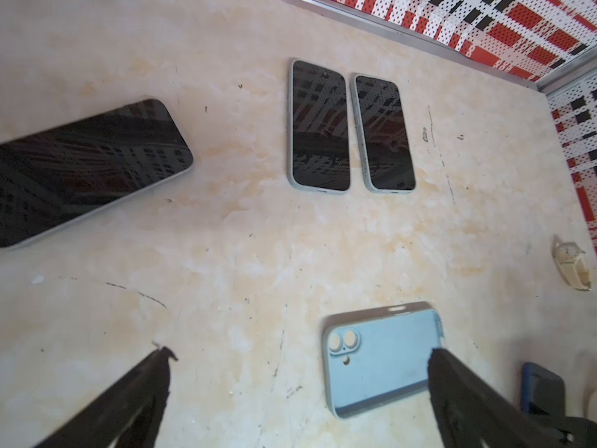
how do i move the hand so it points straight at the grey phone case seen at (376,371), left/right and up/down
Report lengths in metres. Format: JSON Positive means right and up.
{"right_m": 0.079, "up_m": -0.164}
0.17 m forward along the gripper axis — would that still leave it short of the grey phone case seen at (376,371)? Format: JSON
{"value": false}
